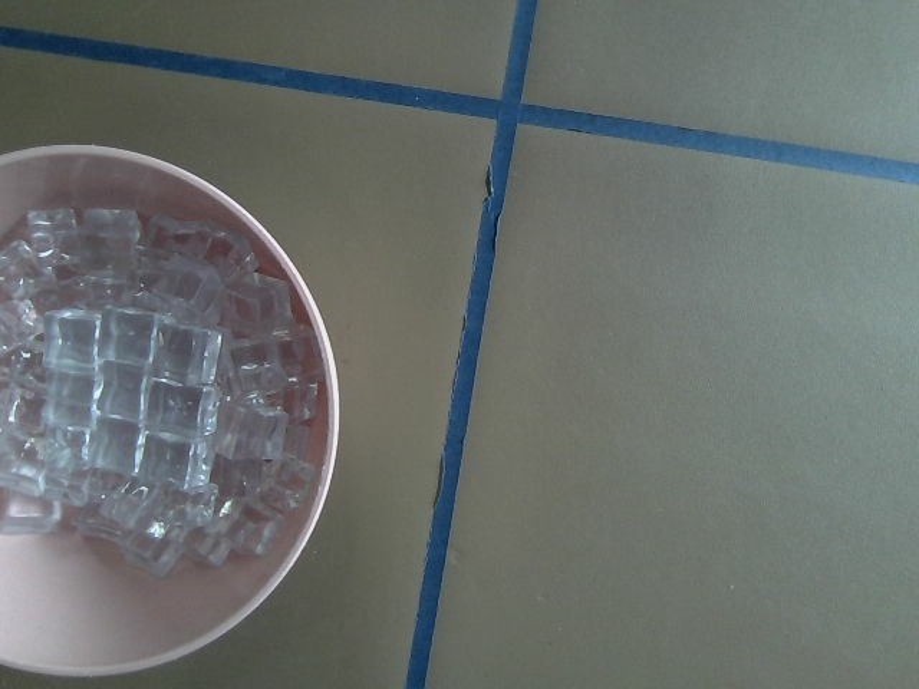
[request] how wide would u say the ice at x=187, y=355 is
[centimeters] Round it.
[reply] 3 centimeters
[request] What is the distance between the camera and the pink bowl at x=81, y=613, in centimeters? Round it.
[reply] 29 centimeters
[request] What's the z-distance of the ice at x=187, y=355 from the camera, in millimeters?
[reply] 292 millimeters
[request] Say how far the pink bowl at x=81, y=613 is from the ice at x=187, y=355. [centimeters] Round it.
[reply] 12 centimeters
